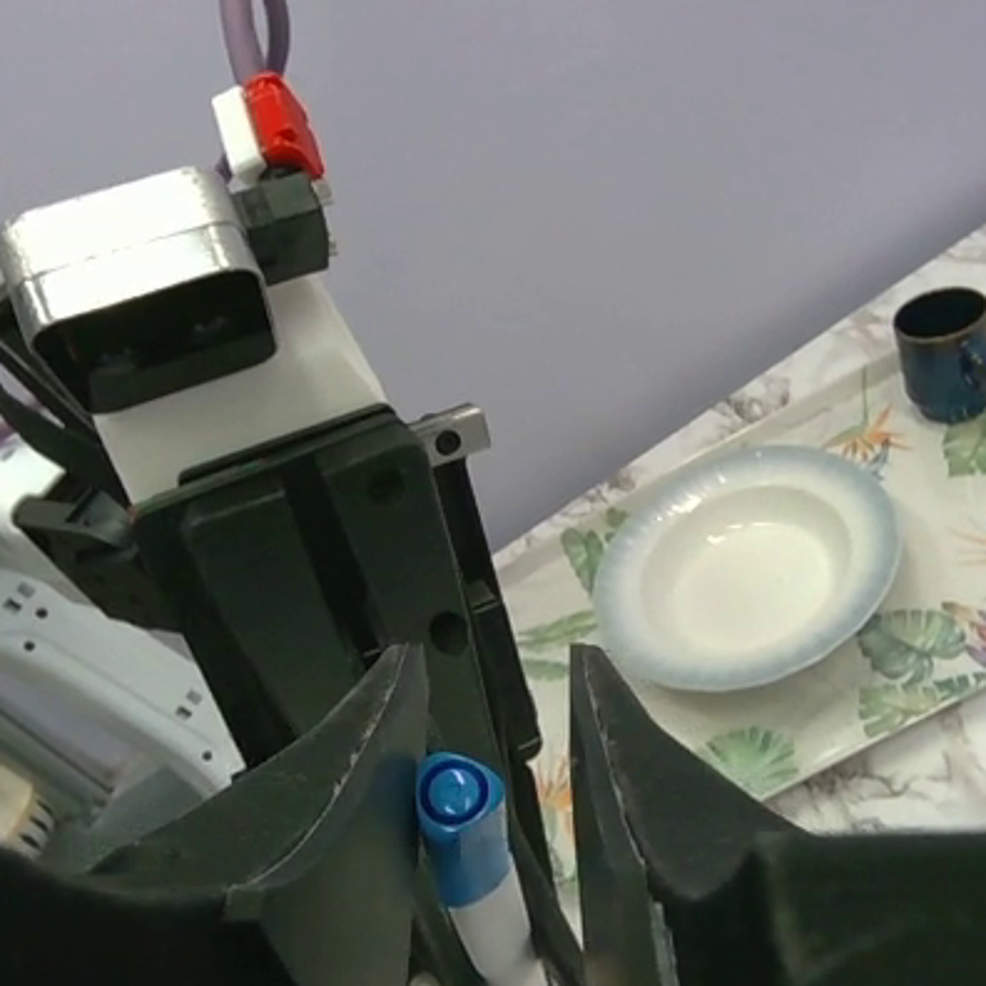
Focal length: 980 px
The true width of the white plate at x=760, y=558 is 8.1 in.
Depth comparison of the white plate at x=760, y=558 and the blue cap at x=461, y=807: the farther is the white plate.
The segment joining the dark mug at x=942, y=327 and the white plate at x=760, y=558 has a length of 8.3 in.
